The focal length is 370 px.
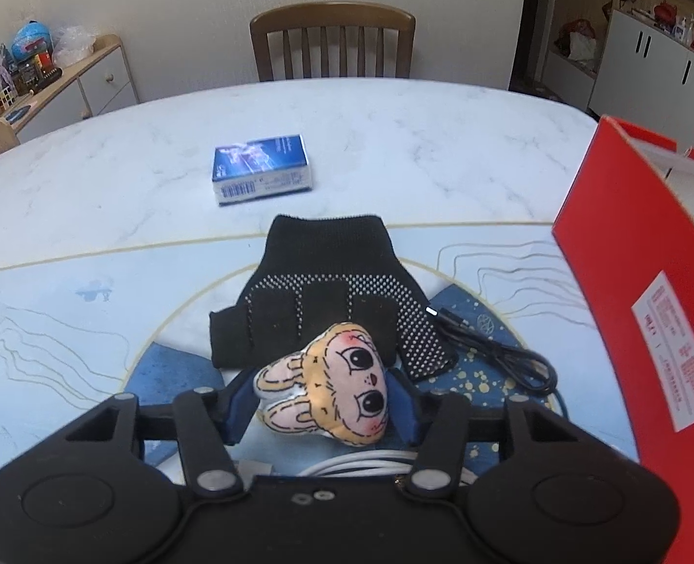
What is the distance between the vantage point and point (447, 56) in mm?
1004

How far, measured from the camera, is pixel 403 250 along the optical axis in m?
0.246

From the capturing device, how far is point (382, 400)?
0.127 meters

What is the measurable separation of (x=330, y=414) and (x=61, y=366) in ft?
0.635

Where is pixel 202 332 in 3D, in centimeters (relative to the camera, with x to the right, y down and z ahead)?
(-8.6, 3.0, 20.5)

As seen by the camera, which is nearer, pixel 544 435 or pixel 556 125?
pixel 544 435

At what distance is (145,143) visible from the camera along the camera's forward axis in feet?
1.165

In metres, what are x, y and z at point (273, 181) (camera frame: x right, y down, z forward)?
(-0.056, -0.078, 0.269)

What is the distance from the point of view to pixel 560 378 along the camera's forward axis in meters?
0.186

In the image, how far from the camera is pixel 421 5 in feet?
2.807

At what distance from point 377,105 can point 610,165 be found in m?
0.282

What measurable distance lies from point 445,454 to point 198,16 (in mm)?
1189

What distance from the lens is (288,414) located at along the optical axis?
12.6cm

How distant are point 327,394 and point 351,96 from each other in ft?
1.263

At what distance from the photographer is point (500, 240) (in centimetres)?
25.6

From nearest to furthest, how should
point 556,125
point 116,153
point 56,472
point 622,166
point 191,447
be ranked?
point 56,472, point 191,447, point 622,166, point 116,153, point 556,125

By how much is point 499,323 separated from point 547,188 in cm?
17.4

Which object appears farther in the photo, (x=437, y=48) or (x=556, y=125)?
(x=437, y=48)

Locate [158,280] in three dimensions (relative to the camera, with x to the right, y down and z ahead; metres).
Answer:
(-0.130, -0.002, 0.230)

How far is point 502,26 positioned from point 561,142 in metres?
0.909

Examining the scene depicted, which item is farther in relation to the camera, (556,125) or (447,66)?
(447,66)

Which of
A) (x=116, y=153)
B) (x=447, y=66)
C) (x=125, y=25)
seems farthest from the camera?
(x=447, y=66)

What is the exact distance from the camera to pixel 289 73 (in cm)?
94.7
